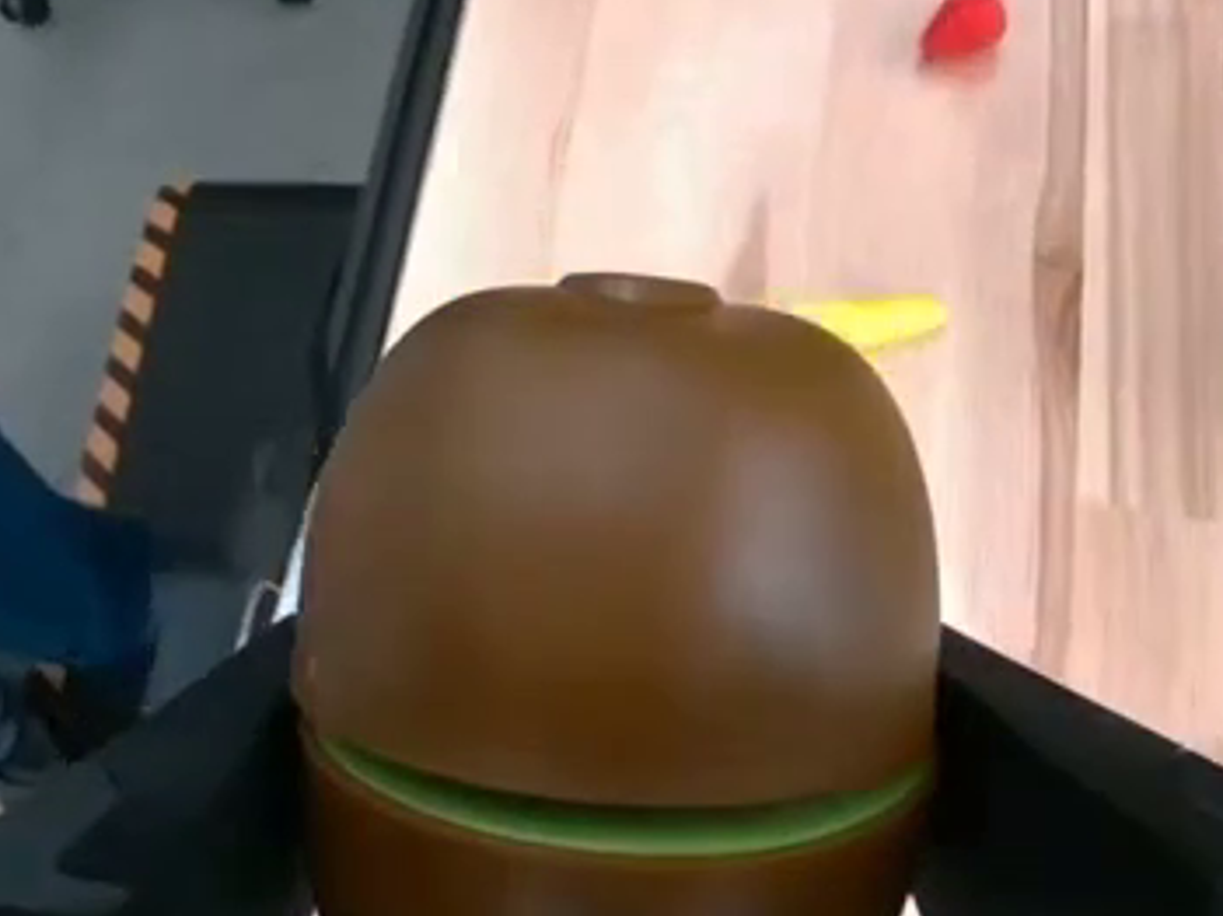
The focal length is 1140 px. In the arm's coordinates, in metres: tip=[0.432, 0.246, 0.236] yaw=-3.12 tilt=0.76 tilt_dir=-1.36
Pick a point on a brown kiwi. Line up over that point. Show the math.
Brown kiwi: at (609, 680)
Spot straight below the gripper: (618, 661)
Error right in the image ≈ 0.003 m
Error up in the image ≈ -0.009 m
Image right, in the arm's axes = (cos(yaw), sin(yaw)) = (cos(-3.12), sin(-3.12)) = (-1.000, -0.022)
Image up, in the arm's axes = (-sin(yaw), cos(yaw)) = (0.022, -1.000)
Move = error right · image right + error up · image up = 0.003 · (-1.000, -0.022) + (-0.009) · (0.022, -1.000) = (-0.003, 0.009) m
Target = tip + move = (0.432, 0.246) + (-0.003, 0.009) = (0.429, 0.255) m
Length of the move = √((-0.003)² + 0.009²) = 0.009 m
Lined up before the move (within 0.02 m)? 0.009 < 0.02, so yes
